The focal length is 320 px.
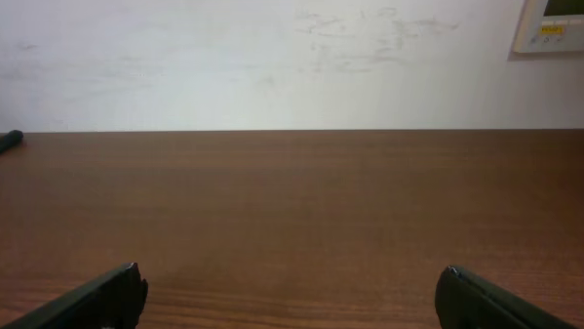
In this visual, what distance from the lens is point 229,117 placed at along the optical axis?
628 mm

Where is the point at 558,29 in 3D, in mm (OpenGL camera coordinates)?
(429, 217, -508)

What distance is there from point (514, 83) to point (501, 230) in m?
0.338

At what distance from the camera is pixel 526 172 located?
0.469 meters

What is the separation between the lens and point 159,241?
14.35 inches

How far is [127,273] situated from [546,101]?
72.0 cm

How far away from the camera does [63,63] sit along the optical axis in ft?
1.946

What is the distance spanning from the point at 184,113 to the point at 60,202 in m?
0.269

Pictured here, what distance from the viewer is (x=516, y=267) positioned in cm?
31.4

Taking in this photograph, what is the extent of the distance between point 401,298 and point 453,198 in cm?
19.0

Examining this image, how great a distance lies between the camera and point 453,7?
0.510 metres

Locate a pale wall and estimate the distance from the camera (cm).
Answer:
(273, 58), 56.7 cm

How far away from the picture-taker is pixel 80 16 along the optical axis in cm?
55.0

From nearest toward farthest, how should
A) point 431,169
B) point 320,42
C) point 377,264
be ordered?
point 377,264 < point 431,169 < point 320,42

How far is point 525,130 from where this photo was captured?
59.7 cm

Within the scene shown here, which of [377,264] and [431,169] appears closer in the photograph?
[377,264]

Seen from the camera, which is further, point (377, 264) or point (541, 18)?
point (541, 18)

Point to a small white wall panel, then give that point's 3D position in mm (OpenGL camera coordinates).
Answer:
(561, 19), at (427, 231, -500)

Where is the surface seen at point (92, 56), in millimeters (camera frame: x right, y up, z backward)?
(-374, 203, -584)
